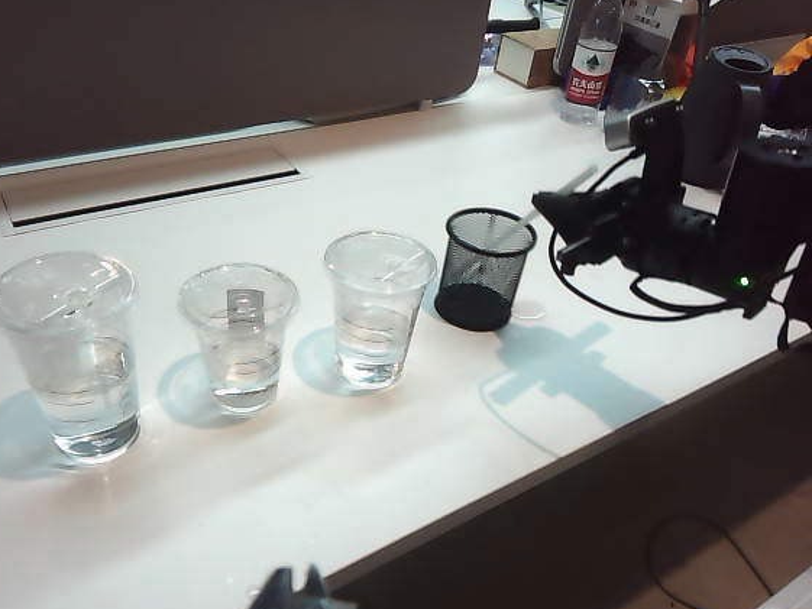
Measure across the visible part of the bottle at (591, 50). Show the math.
True size ≈ 6.6 cm
Edges: (576, 46), (615, 57)
Size in pixels = √((615 - 576)² + (57 - 46)²) = 41 px
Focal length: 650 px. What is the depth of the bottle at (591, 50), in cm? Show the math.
Depth = focal length × true size / size in pixels = 650 × 6.6 / 41 = 104.6 cm
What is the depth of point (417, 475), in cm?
53.8
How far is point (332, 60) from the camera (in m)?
1.012
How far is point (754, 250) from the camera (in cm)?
45.4
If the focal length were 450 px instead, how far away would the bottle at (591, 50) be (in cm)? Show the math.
Depth = focal length × true size / size in pixels = 450 × 6.6 / 41 = 72.4 cm
